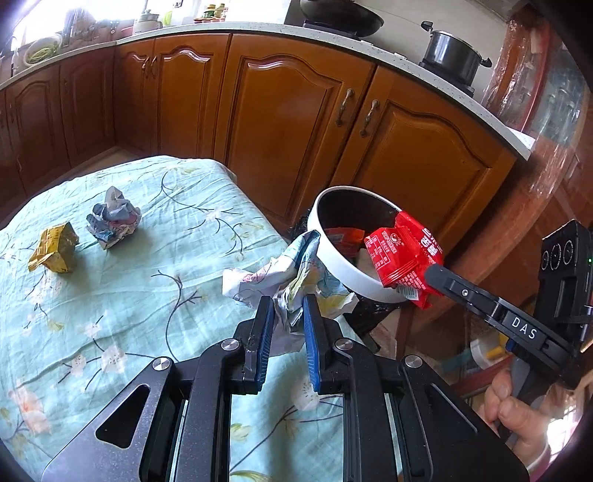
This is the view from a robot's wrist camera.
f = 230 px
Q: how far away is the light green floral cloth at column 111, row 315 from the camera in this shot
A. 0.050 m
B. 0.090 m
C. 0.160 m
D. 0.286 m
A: C. 0.160 m
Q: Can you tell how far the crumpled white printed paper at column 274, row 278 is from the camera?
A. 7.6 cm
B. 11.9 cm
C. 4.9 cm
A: B. 11.9 cm
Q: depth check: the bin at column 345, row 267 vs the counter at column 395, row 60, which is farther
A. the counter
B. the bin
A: A. the counter
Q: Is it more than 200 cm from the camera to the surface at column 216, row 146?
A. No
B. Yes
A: A. No
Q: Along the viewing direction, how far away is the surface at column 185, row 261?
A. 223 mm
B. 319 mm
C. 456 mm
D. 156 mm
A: A. 223 mm
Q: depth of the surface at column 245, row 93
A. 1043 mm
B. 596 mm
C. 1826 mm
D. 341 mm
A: B. 596 mm
